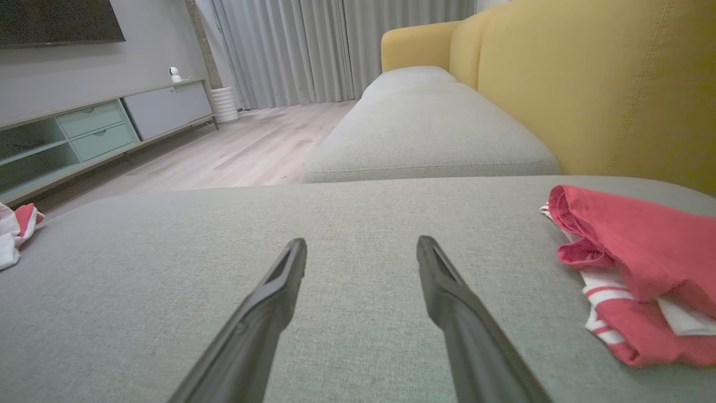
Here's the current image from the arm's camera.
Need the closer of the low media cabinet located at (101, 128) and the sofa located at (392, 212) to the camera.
the sofa
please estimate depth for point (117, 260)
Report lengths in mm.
298 millimetres
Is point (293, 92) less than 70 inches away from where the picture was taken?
no
